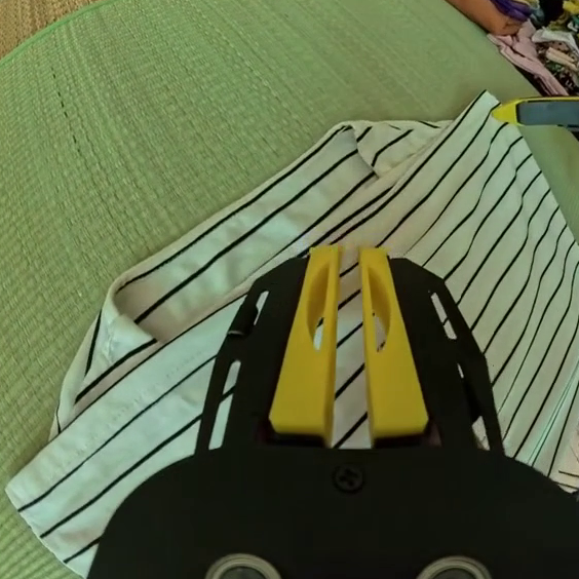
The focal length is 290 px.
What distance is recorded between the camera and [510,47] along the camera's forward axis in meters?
0.450

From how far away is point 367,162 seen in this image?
27.6cm

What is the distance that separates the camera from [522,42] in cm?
44.6

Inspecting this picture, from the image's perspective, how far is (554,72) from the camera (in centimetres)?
42.0

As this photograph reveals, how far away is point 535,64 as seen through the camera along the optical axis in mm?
438

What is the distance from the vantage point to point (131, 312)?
200 millimetres

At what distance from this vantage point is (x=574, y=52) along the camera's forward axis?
0.348m
